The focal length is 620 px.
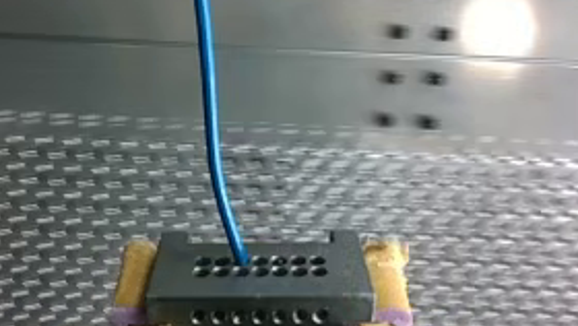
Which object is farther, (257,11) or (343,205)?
(343,205)

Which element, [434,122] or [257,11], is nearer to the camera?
[257,11]

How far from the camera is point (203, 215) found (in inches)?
17.86

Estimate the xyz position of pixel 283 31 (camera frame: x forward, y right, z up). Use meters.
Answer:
(0.420, -0.004, 0.088)

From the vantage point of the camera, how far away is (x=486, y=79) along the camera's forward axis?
43.6cm

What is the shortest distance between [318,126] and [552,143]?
0.165 m

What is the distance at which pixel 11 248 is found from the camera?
0.452 metres

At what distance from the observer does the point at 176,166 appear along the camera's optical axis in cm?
44.2

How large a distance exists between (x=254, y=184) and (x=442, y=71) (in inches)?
5.99

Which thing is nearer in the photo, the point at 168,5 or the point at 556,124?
the point at 168,5

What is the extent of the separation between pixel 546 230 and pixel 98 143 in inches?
13.07

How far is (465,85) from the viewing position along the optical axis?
1.432 feet

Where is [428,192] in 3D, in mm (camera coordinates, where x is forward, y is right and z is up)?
(458, 101, -22)

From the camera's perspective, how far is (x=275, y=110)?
1.426 feet

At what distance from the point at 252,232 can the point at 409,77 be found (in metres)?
0.158

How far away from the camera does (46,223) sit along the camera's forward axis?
0.449 meters

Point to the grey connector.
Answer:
(246, 289)

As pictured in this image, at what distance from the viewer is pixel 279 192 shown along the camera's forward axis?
45.2 cm
